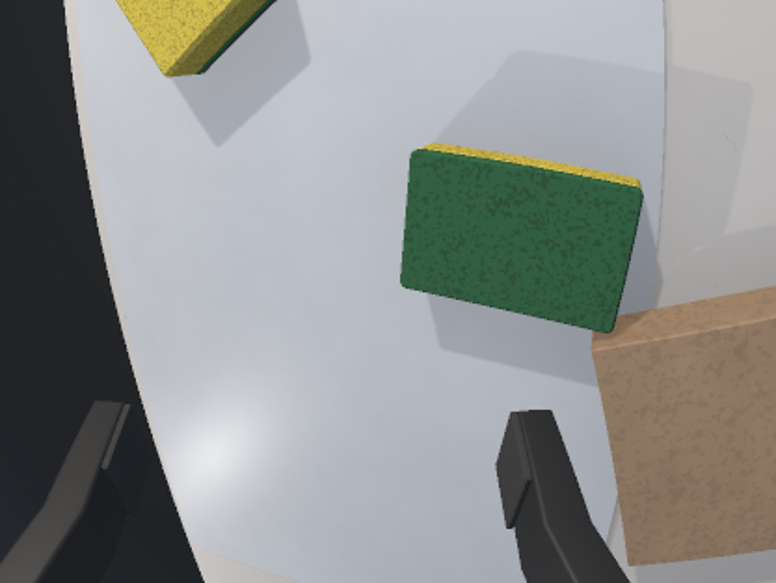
How far do I shift left or right to line up with pixel [384, 10]?
=> Right 1.7 cm.
Along the approach axis only, how far from the fingertips to the sponge @ [520, 233]?
=> ~10.1 cm.
What lateral offset do the fingertips have to make up to be aligned with the sponge @ [520, 233]?
=> Right 6.7 cm.
Moving forward 22 cm along where it's aimed, does the hand stay short of pixel [384, 10]?
=> No.
In the direction the gripper is pointing, how far off is the box @ [756, 416]?
=> ~4.4 cm.
left or right for the box @ [756, 416]
=> Right.
how much distance between gripper fingers and pixel [683, 202]
=> ~17.2 cm.
